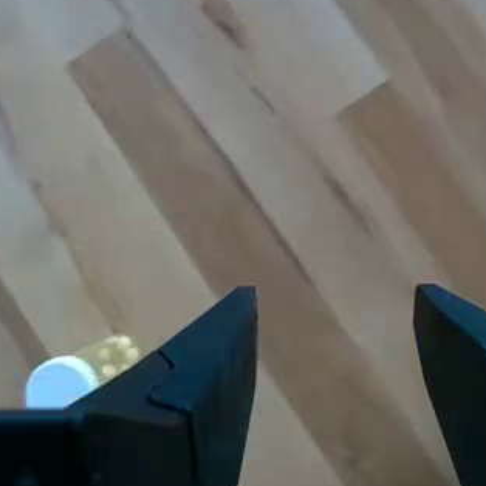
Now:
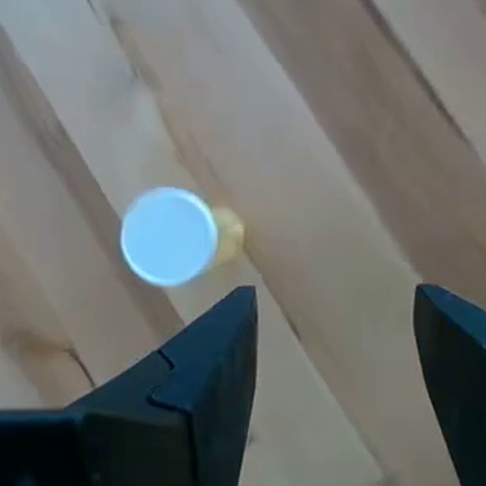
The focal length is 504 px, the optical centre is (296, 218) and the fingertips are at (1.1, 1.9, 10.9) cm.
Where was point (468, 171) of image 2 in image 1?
[313, 305]
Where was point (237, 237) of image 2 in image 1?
[132, 357]
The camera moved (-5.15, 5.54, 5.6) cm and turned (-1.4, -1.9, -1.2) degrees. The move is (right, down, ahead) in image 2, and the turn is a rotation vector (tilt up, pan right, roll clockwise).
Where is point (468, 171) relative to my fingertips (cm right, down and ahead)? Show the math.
Match in image 1: (313, 305)
Lens distortion: small
Without the rotation = (313, 305) rotated by (1.4, 1.9, 1.2) degrees = (328, 293)
Shift in x = 328 - 468 = -140 px
Pixels from centre = 328 - 296 = 32 px
Depth = (focal length · move right - pixels from centre · move ahead) / shift = (504 · (-5.15) - 32 · 5.6) / (-140) = (-2595.6 - 179.2) / (-140) = -2774.8 / (-140) = 19.8 cm
Right of the camera = (x - centre x) · depth / focal length = (468 - 296) · 19.8 / 504 = 6.8 cm
Down from the camera = (y - centre y) · depth / focal length = (171 - 218) · 19.8 / 504 = -1.8 cm
Offset = (right, down, depth) - fingertips = (6.8, -1.8, 19.8) - (1.1, 1.9, 10.9) = (5.7, -3.7, 8.9) cm
Would the fingertips close on that exact spot? no
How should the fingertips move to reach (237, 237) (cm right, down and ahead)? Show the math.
Match in image 1: (132, 357)
Lens distortion: small
Without the rotation = (132, 357) rotated by (1.4, 1.9, 1.2) degrees = (149, 339)
Shift in y = 339 - 237 = 102 px
Pixels from centre = 339 - 218 = 121 px
Depth = (focal length · move down - pixels from centre · move ahead) / shift = (504 · 5.54 - 121 · 5.6) / 102 = (2792.16 - 677.6) / 102 = 2114.56 / 102 = 20.7 cm
Right of the camera = (x - centre x) · depth / focal length = (237 - 296) · 20.7 / 504 = -2.4 cm
Down from the camera = (y - centre y) · depth / focal length = (237 - 218) · 20.7 / 504 = 0.8 cm
Offset = (right, down, depth) - fingertips = (-2.4, 0.8, 20.7) - (1.1, 1.9, 10.9) = (-3.5, -1.1, 9.8) cm
Would the fingertips close on that exact spot? no
